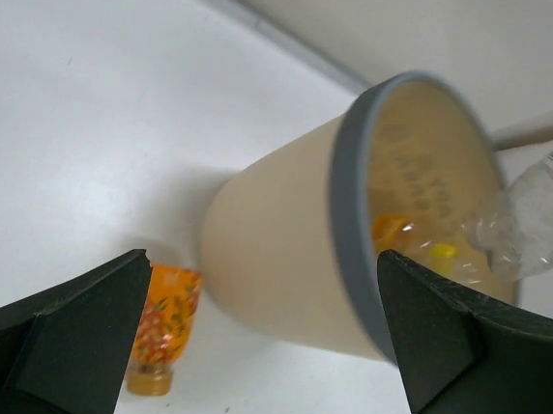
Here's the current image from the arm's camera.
**I'm wondering how far the spot at x=51, y=24 is from the spot at x=37, y=211. I need it in centimetres.**
About 18.9 cm

**What is the Euclidean distance between the spot at x=365, y=367 and the spot at x=59, y=322? I need it in centimetres.**
About 54.3 cm

**the spot at x=51, y=24 vs the spot at x=365, y=367, which is further away**
The spot at x=365, y=367

**Quick one: depth of the spot at x=533, y=103? I need it in centimetres.**
About 74.1 cm

